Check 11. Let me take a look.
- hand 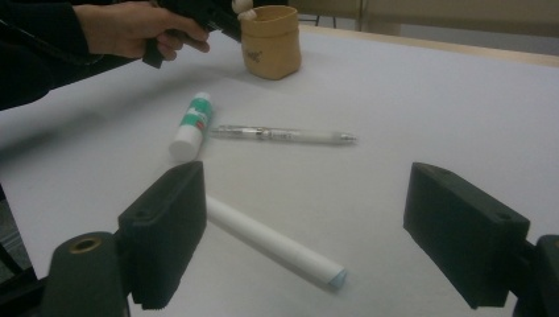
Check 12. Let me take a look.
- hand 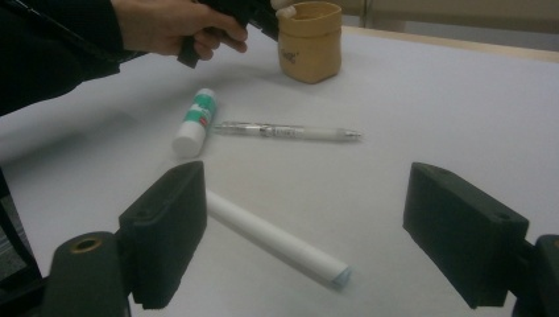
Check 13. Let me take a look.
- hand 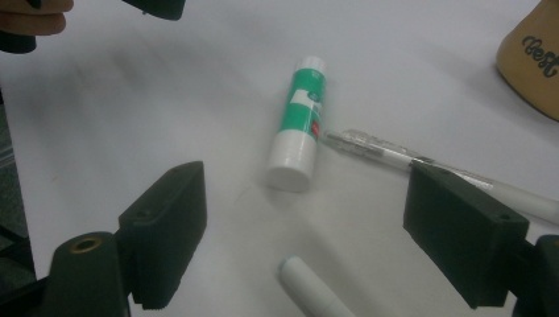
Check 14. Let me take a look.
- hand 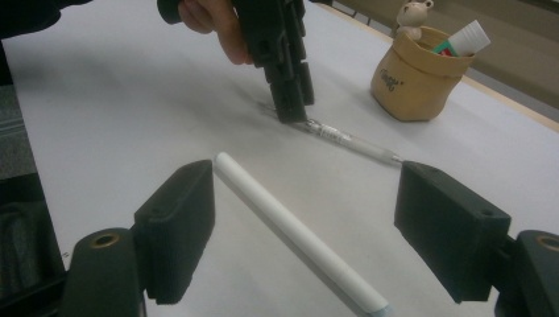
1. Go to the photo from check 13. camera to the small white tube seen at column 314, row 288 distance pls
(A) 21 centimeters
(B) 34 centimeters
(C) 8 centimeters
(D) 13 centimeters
(D)
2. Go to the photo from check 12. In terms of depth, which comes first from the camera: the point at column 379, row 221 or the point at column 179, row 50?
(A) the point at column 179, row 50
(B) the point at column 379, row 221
(B)
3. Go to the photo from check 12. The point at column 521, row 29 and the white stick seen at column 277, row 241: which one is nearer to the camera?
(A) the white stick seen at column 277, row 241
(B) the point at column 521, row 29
(A)
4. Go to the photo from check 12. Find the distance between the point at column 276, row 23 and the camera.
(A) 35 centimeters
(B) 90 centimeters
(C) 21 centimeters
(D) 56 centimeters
(A)
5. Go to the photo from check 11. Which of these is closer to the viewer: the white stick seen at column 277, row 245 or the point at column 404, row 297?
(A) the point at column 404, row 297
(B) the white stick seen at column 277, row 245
(A)
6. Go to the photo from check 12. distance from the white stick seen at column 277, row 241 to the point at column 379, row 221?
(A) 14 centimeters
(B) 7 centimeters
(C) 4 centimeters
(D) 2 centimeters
(B)
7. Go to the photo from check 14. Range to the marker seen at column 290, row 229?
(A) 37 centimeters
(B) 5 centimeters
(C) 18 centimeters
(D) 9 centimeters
(C)
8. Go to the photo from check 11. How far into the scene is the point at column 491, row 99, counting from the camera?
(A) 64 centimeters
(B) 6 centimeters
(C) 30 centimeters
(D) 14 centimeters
(C)
